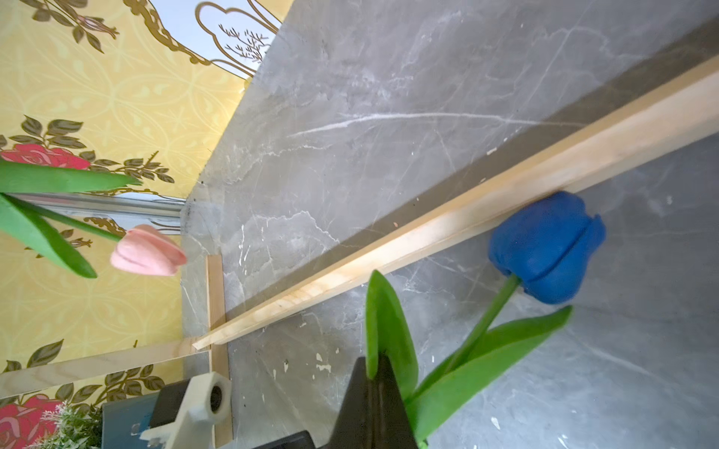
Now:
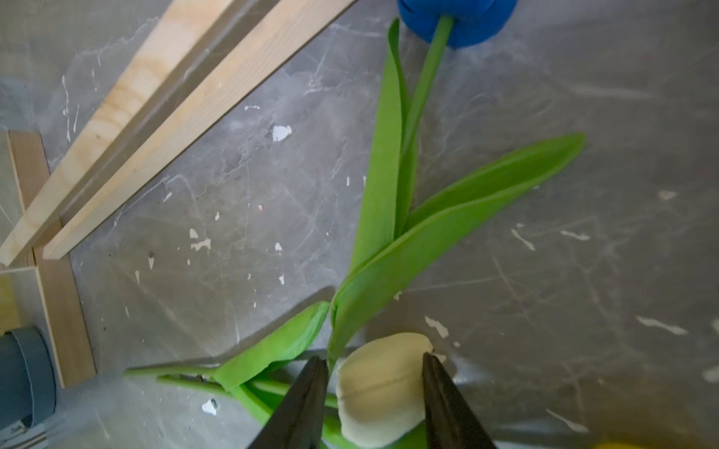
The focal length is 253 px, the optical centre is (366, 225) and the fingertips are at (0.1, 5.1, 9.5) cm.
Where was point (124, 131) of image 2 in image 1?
[296, 305]
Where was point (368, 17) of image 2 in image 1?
[445, 257]
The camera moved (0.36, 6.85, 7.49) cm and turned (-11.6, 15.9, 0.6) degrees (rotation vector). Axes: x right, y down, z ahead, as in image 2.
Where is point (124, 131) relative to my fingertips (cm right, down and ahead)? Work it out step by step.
Same point in image 1: (296, 305)
Lens distortion: small, but non-square pixels can throw off triangulation
Depth by eye ≈ 14.2 cm
Right of the camera ≈ -13.7 cm
Down from the camera ≈ -5.0 cm
Offset = (right, down, depth) − fingertips = (-13.7, -5.0, 14.2) − (0.1, 5.1, 9.5) = (-13.8, -10.1, 4.7) cm
Is that point where the fingertips would close? no
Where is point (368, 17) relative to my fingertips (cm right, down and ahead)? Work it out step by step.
Same point in image 1: (445, 257)
Lens distortion: small, but non-square pixels can throw off triangulation
Depth by eye ≈ 11.1 cm
Right of the camera ≈ 0.0 cm
Down from the camera ≈ -8.6 cm
Offset = (right, down, depth) − fingertips = (0.0, -8.6, 11.1) − (0.1, 5.1, 9.5) = (-0.1, -13.7, 1.6) cm
Is that point where the fingertips would close? no
